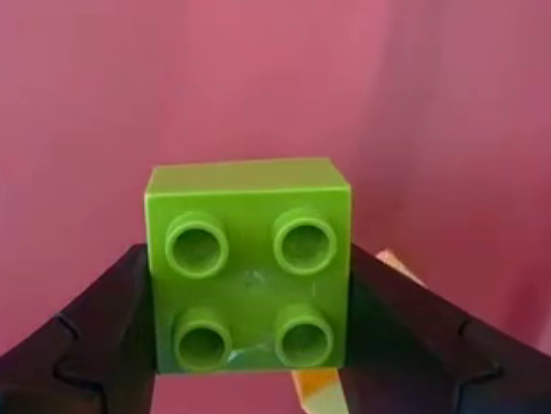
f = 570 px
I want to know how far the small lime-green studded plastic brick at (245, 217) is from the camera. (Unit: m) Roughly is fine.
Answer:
0.09 m
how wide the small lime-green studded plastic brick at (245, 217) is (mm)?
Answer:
31 mm
